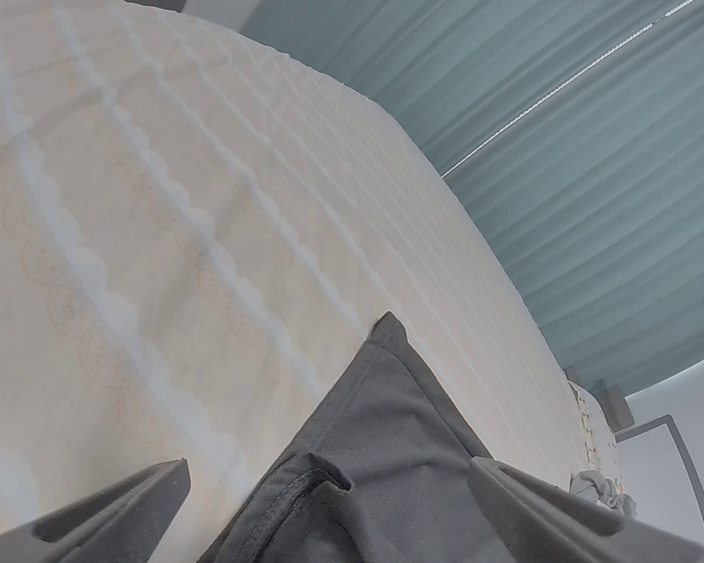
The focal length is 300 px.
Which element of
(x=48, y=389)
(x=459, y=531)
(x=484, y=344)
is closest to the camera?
(x=48, y=389)

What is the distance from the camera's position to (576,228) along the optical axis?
4.574 ft

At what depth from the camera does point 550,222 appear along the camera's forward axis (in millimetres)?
1442

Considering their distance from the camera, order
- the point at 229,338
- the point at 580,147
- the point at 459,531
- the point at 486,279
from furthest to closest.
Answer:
the point at 580,147 > the point at 486,279 > the point at 459,531 > the point at 229,338

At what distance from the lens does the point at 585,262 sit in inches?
55.77

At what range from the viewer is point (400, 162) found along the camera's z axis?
804 millimetres

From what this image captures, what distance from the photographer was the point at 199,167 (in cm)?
21.2

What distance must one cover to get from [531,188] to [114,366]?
1.761 meters

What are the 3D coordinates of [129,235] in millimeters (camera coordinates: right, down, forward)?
(-120, -28, 142)

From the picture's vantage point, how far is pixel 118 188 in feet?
0.491

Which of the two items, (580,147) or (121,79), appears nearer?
(121,79)

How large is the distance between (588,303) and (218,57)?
190.1 centimetres

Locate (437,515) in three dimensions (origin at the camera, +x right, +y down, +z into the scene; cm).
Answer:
(6.9, 17.4, 18.7)

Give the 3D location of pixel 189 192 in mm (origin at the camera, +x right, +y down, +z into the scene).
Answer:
(-110, -64, 191)

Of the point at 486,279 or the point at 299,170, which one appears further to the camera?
the point at 486,279

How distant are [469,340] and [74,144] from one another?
499 millimetres

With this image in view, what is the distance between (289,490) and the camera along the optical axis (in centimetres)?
12.8

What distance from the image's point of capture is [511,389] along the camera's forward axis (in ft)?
1.632

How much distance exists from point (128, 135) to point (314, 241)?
0.173 meters

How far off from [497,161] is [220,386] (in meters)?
1.706

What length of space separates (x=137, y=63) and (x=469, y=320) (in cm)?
56.1

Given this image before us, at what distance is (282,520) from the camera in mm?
118

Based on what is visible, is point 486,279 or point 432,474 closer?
point 432,474
